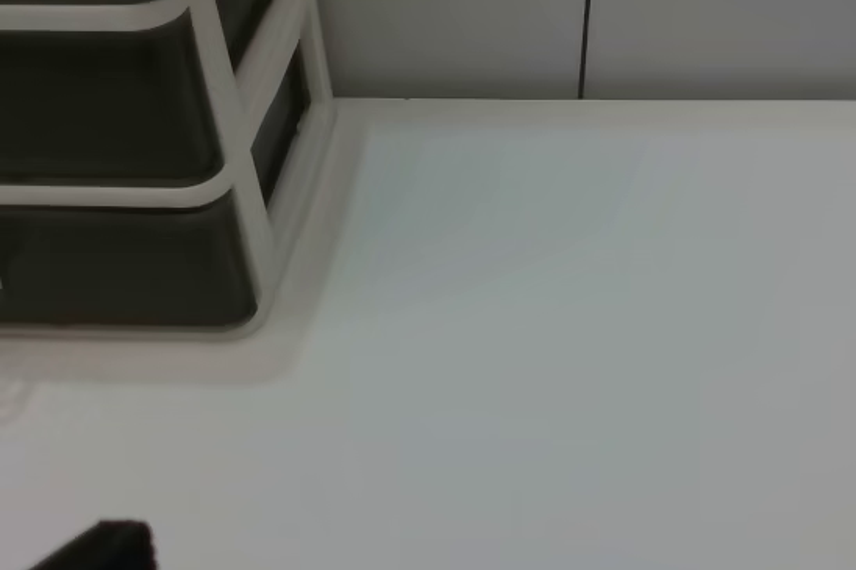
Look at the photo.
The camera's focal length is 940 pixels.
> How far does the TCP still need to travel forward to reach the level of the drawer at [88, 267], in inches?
Something like 13.7 in.
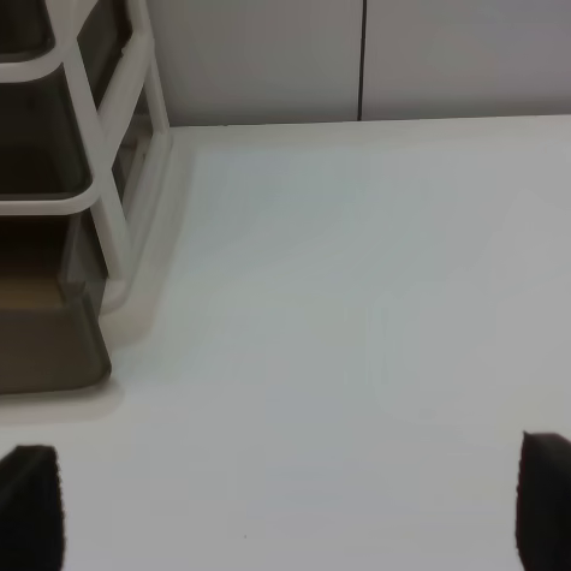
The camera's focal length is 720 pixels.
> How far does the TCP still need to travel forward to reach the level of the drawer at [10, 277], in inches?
Something like 12.8 in.
